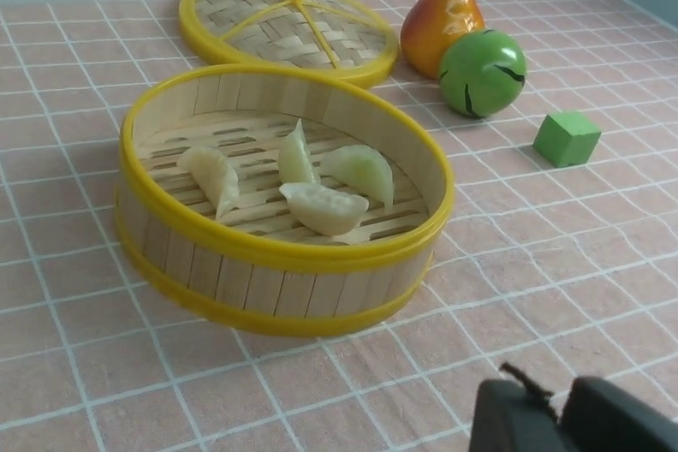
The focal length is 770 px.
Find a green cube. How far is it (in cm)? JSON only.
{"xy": [567, 137], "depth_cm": 65.7}
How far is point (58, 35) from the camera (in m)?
0.722
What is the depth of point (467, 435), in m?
0.444
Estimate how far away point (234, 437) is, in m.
0.407
